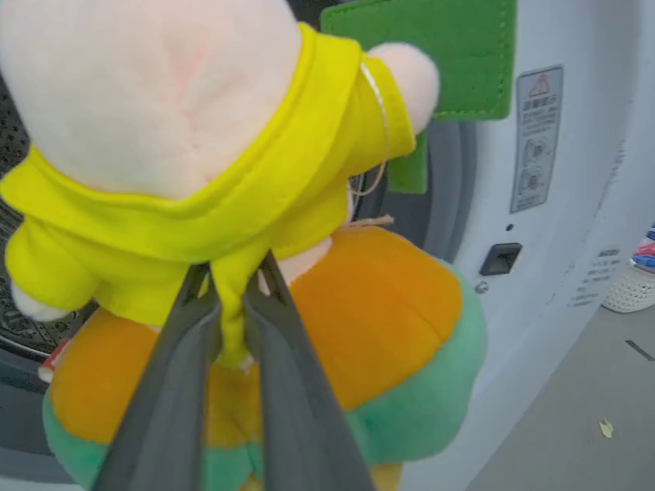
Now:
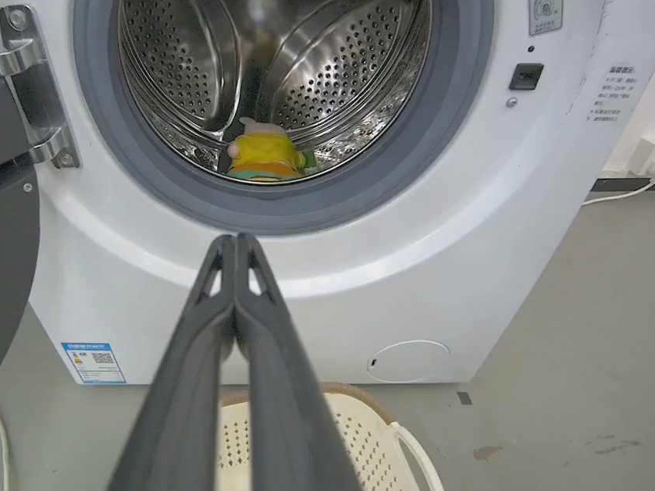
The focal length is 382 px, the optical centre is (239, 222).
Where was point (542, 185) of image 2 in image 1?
[511, 377]
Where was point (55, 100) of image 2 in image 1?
out of view
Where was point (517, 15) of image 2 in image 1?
[499, 189]
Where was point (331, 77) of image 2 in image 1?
hidden
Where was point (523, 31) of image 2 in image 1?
[503, 208]
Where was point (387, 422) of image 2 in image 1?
out of view
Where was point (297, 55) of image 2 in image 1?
hidden
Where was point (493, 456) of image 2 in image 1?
out of view
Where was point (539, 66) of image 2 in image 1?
[516, 247]
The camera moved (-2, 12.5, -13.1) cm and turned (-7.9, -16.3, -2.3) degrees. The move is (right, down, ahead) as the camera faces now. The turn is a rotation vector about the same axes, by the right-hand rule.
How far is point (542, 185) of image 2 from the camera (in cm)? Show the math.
Same point in image 1: (511, 377)
Lens distortion: too large to triangulate
Depth by eye ≈ 35.0 cm
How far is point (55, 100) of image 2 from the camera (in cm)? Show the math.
Same point in image 1: out of view, so can't triangulate
Depth by eye ≈ 33.5 cm
